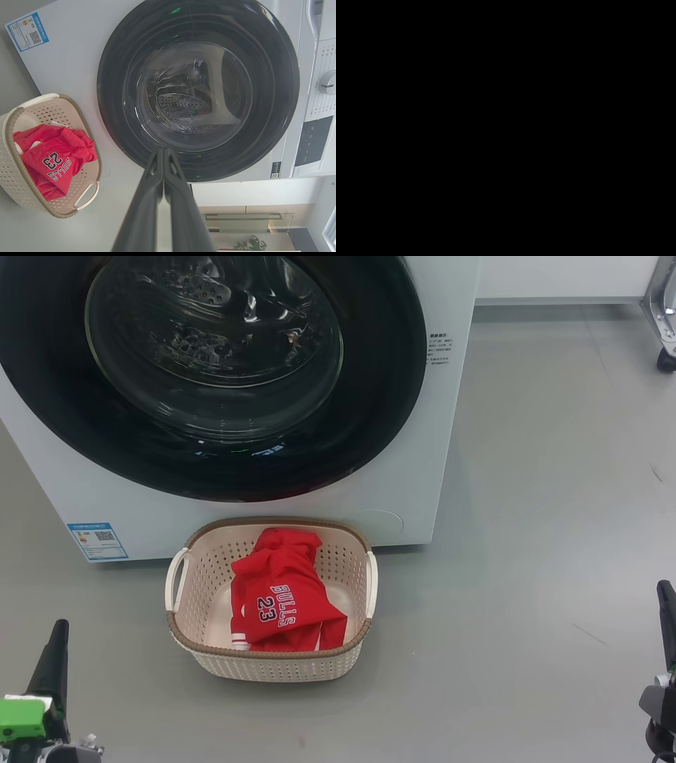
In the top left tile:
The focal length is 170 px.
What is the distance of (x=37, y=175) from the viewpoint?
33.1 centimetres

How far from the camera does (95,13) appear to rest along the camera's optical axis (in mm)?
362

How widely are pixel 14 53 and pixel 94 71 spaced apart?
0.225 meters

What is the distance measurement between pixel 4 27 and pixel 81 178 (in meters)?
0.422

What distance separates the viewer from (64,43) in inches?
15.36

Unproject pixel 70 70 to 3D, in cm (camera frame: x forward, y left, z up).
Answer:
(41.7, 24.3, 13.8)

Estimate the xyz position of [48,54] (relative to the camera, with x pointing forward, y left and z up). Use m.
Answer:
(0.404, 0.290, 0.175)

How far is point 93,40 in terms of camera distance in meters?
0.383

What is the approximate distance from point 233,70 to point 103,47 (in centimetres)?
30.4

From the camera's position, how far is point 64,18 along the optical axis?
368mm

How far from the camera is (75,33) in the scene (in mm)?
380

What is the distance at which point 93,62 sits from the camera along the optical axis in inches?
15.87

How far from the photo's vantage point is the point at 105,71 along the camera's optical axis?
383 millimetres

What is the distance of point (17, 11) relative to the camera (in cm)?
36.7

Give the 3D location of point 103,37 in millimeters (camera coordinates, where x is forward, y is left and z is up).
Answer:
(378, 142, 196)

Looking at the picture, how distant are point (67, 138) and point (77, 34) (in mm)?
235
